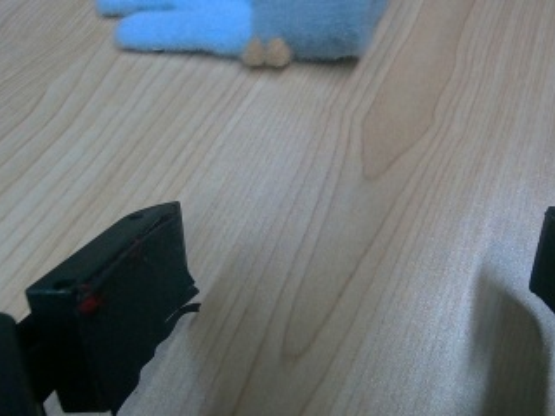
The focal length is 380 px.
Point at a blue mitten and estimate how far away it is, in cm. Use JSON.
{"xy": [271, 32], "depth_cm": 14.0}
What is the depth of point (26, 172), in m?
0.127
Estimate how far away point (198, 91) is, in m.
0.143
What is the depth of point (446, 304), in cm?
10.1
